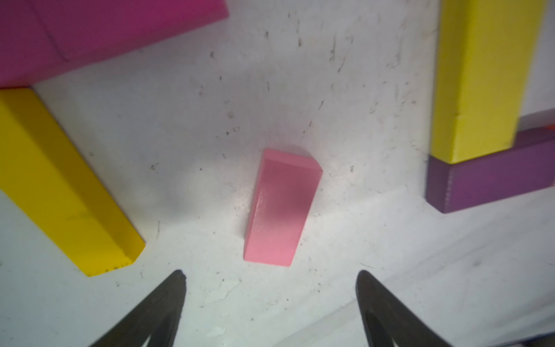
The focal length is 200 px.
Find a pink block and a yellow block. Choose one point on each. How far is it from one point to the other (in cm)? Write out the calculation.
Pink block: at (290, 174), depth ≈ 9.1 cm
Yellow block: at (49, 181), depth ≈ 8.5 cm
Offset in the image plane ≈ 10.6 cm
Depth offset = 9.1 - 8.5 = 0.6 cm
Straight-line distance = √(offset in the image plane² + depth offset²) = √(10.6² + 0.6²) = 10.6 cm
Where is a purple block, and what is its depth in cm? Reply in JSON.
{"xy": [503, 168], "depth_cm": 9.6}
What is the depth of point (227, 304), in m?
0.146
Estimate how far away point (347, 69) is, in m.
0.087
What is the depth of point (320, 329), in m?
0.165
